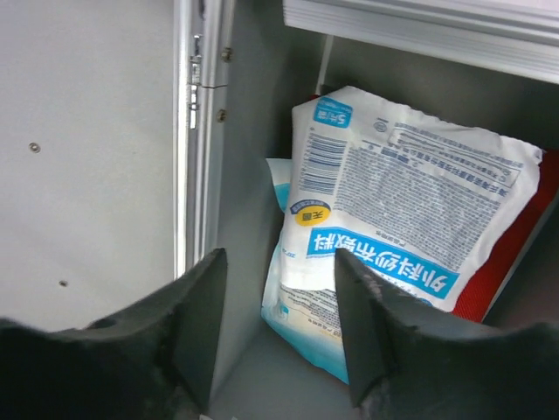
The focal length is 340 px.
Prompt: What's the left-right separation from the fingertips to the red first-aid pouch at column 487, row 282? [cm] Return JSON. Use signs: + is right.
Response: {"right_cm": 11.6}

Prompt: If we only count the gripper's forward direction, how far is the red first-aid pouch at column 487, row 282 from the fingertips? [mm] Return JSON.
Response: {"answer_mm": 8}

